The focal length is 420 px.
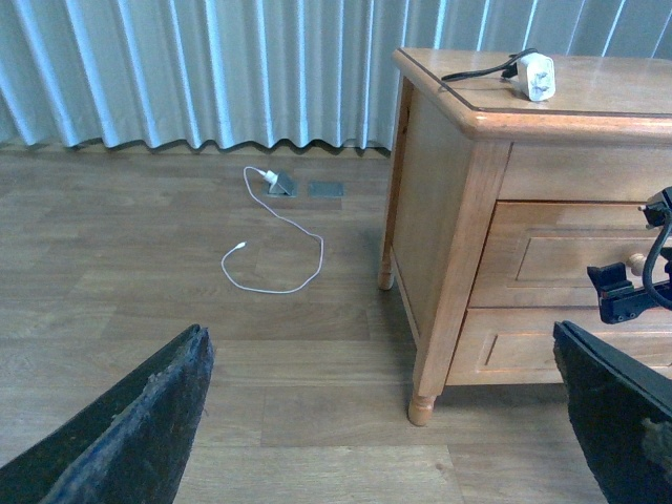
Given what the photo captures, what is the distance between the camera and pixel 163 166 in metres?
1.652

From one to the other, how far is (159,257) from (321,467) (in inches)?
28.30

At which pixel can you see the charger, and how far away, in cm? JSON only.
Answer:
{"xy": [537, 77], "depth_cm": 40.0}

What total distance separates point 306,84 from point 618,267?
1.461m

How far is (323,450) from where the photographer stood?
2.130 ft

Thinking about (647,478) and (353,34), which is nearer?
(647,478)

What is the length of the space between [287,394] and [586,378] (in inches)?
27.60

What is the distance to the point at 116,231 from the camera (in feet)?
3.961

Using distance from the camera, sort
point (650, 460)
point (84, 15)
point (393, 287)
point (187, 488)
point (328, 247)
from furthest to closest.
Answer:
point (84, 15)
point (328, 247)
point (393, 287)
point (187, 488)
point (650, 460)

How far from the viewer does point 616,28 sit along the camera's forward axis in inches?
56.33

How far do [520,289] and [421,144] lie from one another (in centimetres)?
25.2

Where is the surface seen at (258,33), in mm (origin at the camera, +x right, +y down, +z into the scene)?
(-280, -818, 1512)

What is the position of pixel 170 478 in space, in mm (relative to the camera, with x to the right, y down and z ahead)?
(-35, 46, 87)

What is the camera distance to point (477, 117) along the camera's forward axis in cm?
37.9

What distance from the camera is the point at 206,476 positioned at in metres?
0.611

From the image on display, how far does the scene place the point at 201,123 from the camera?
1707 mm

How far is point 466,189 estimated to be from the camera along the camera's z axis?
1.405 feet

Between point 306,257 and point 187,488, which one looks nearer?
point 187,488
